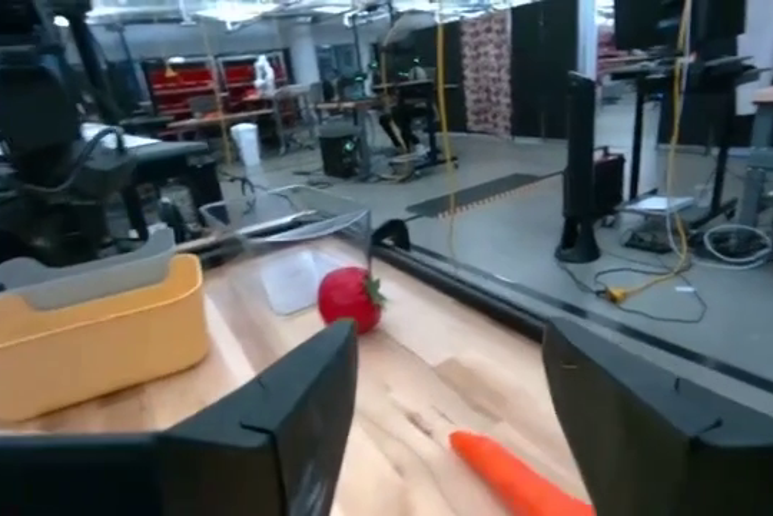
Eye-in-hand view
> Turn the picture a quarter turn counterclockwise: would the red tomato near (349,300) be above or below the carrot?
below
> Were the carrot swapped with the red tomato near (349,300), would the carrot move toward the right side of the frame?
no
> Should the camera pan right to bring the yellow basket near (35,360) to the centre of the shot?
no
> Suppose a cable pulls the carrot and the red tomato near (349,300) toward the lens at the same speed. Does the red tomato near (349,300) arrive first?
no
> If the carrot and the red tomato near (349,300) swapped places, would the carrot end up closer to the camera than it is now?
no
